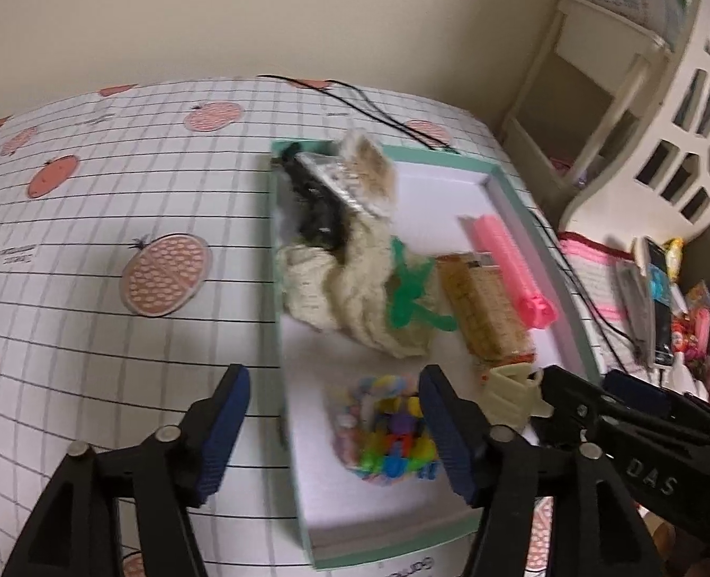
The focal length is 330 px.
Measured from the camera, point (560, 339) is 23.5 centimetres away.
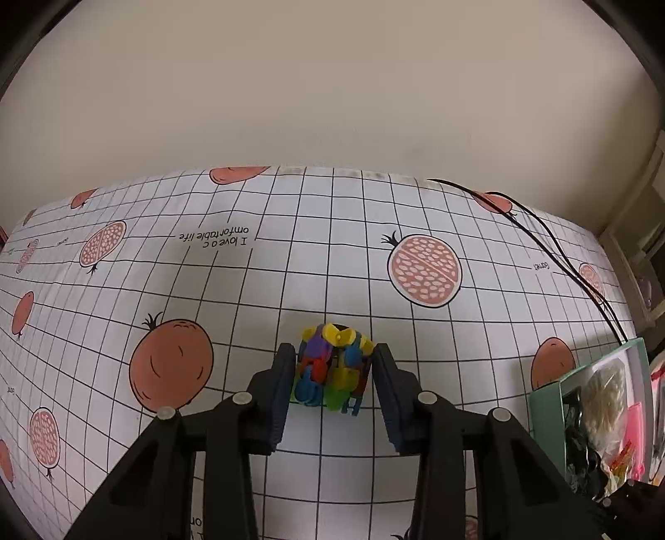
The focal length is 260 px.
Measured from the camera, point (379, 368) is 10.2 centimetres away.
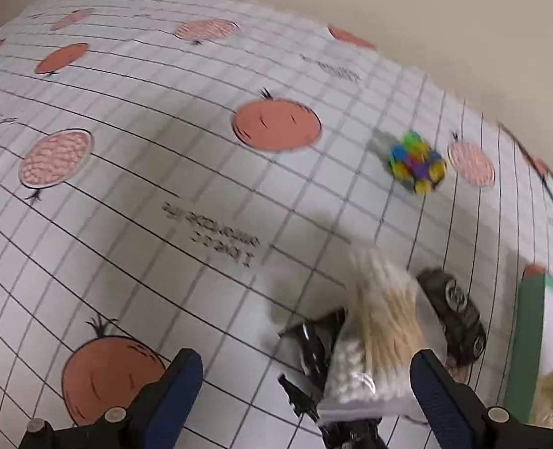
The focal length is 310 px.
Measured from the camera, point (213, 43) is 27.9 centimetres away.
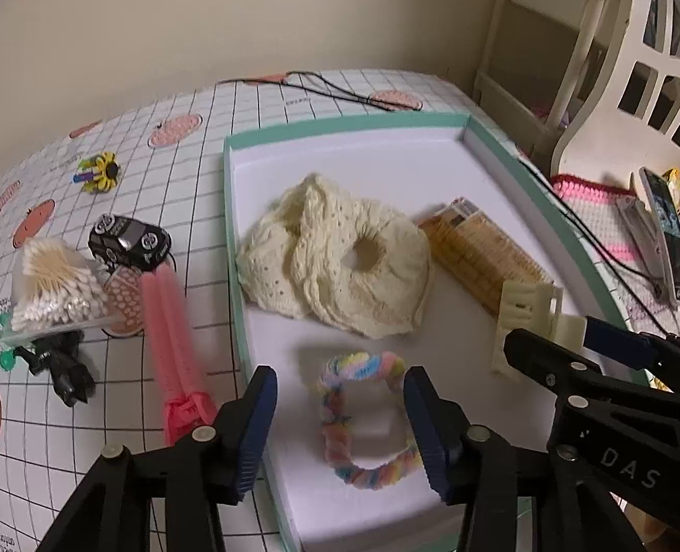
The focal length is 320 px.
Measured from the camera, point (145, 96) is 36.8 centimetres away.
